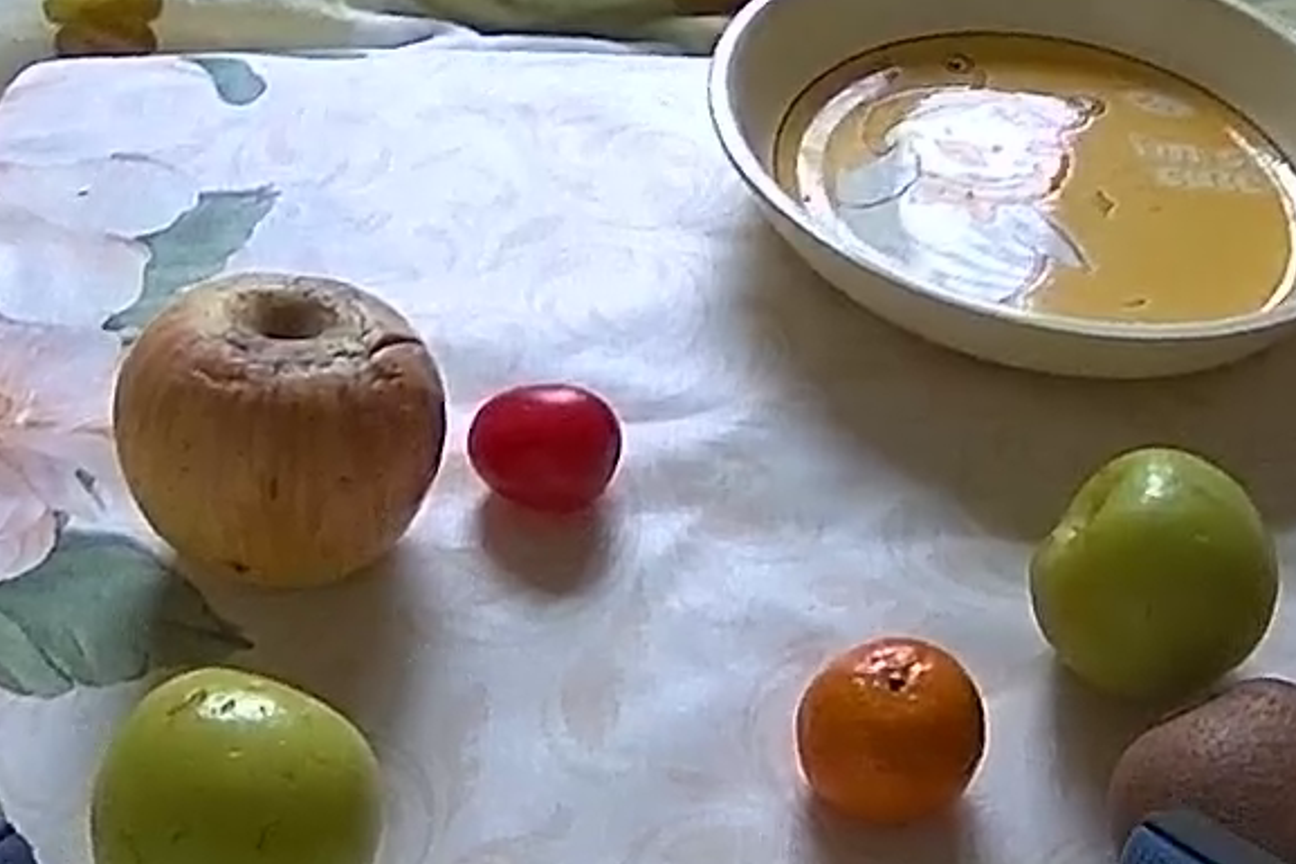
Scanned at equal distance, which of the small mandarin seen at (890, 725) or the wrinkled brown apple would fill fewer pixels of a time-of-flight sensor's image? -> The small mandarin.
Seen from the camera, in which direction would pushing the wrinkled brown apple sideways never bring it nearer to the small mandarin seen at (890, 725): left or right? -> Left.
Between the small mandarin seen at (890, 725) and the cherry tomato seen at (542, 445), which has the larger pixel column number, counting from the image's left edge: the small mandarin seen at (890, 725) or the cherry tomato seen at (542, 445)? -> The small mandarin.
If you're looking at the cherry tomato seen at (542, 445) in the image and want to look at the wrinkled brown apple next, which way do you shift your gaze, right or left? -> Left.
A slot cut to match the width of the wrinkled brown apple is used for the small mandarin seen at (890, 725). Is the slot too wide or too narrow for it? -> Too wide.
